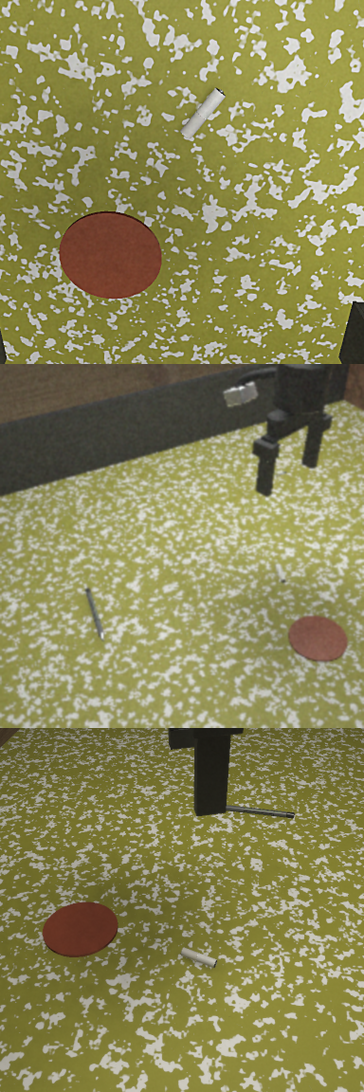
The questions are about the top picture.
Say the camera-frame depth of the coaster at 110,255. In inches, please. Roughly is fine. about 15 inches
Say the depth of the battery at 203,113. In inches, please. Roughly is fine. about 13 inches
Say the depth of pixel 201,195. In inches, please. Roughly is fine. about 14 inches
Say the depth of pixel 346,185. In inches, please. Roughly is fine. about 14 inches
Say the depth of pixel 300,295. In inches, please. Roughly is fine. about 16 inches
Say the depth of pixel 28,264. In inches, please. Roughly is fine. about 16 inches
